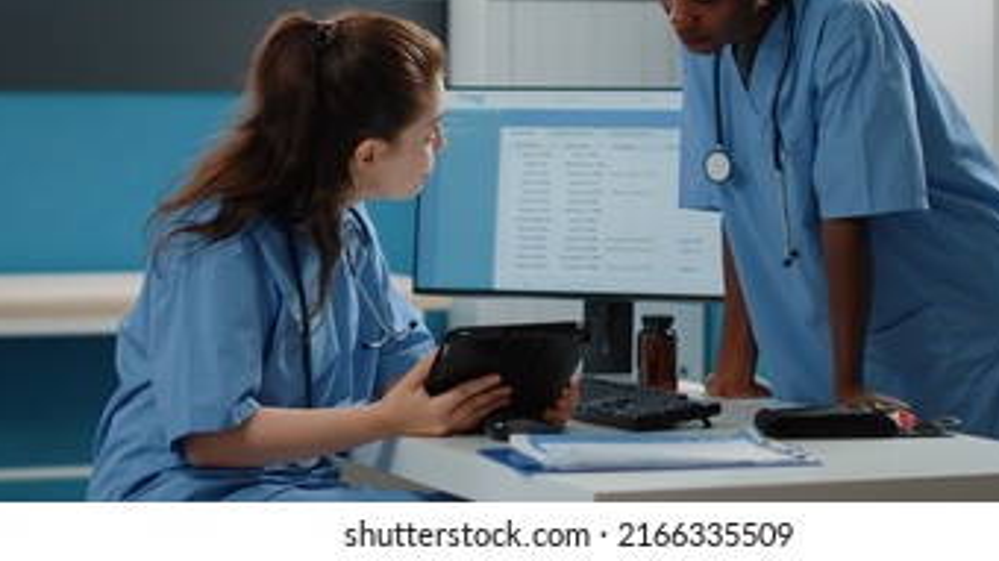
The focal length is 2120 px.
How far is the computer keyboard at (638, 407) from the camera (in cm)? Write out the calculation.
Opposite edges: (578, 390), (719, 414)
Physical size ≈ 15.2 cm
Size in the image = √((719 - 578)² + (414 - 390)²) = 143 px
Distance from the camera = focal length · physical size / size in the image = 2120 · 15.2 / 143 = 225.3 cm
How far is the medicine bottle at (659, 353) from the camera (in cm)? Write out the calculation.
Opposite edges: (657, 314), (657, 390)
Physical size ≈ 9.3 cm
Size in the image = 390 - 314 = 76 px
Distance from the camera = focal length · physical size / size in the image = 2120 · 9.3 / 76 = 259.4 cm
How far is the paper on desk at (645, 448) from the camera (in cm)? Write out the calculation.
Opposite edges: (512, 450), (806, 452)
Physical size ≈ 26.5 cm
Size in the image = √((806 - 512)² + (452 - 450)²) = 294 px
Distance from the camera = focal length · physical size / size in the image = 2120 · 26.5 / 294 = 191.1 cm
